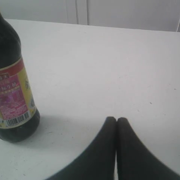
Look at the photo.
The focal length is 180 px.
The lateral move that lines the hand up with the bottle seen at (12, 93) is 12.8cm left.
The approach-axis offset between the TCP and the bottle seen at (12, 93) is 11.2cm.
